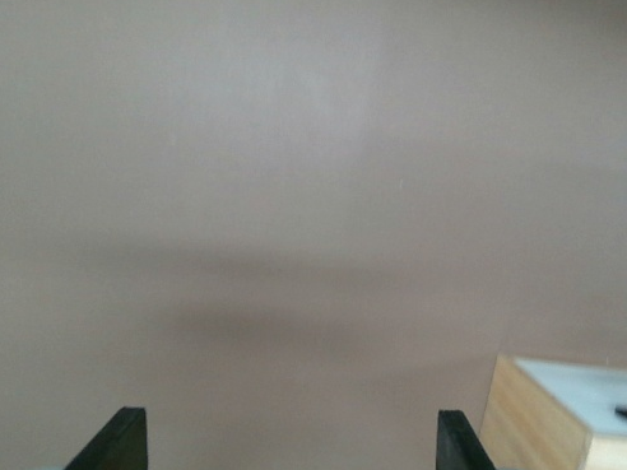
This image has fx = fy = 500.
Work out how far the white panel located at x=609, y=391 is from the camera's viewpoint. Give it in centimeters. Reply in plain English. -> The distance from the camera to the white panel located at x=609, y=391 is 58.3 cm.
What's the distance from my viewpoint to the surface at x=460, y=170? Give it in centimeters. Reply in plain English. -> The camera is separated from the surface at x=460, y=170 by 61.6 cm.
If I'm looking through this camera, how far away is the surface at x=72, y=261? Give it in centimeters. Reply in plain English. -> Seen from the camera, the surface at x=72, y=261 lies at a depth of 59.5 cm.
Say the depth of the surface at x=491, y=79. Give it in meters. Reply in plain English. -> The estimated depth of the surface at x=491, y=79 from the camera is 0.599 m.
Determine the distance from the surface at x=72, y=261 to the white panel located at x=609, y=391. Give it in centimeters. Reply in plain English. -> From the surface at x=72, y=261 to the white panel located at x=609, y=391 it is 66.5 cm.
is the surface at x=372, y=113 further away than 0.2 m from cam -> Yes.
